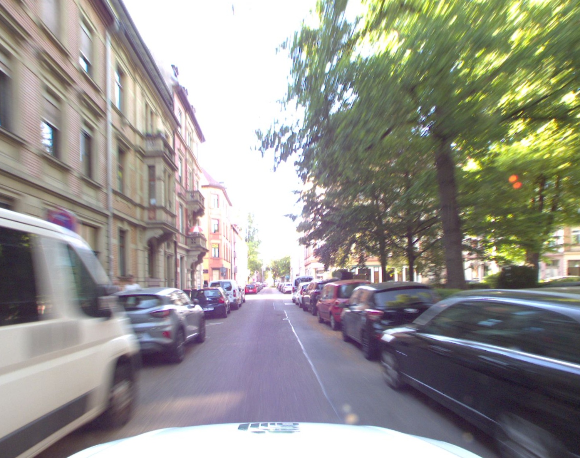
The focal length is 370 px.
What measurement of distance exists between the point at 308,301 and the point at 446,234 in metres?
7.17

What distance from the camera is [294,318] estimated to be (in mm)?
15613

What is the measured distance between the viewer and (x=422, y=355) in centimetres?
438

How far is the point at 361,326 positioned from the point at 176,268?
19.3 m

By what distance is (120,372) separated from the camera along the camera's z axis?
152 inches

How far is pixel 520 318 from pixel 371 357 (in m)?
4.62

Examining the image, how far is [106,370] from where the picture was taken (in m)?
3.50

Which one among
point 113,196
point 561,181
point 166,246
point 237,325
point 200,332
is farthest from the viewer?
point 561,181

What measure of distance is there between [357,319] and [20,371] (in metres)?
6.80

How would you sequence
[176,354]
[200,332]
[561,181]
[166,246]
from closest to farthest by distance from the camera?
[176,354], [200,332], [166,246], [561,181]

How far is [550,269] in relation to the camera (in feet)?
154

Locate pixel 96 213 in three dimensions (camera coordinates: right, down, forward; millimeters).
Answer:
(-7143, -560, 13396)

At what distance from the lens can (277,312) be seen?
18.4 metres

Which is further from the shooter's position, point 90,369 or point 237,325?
point 237,325

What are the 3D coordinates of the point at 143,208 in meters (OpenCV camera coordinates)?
(-7.41, -1.01, 18.57)

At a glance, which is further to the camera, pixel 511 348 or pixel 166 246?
pixel 166 246

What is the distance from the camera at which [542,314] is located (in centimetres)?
296

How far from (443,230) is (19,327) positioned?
15.3 meters

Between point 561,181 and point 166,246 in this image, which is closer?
point 166,246

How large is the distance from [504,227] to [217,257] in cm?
3523

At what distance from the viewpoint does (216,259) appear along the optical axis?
4905 centimetres

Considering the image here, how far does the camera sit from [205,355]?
7.69m

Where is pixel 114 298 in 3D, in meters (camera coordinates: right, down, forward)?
(-1.85, 0.71, 3.71)
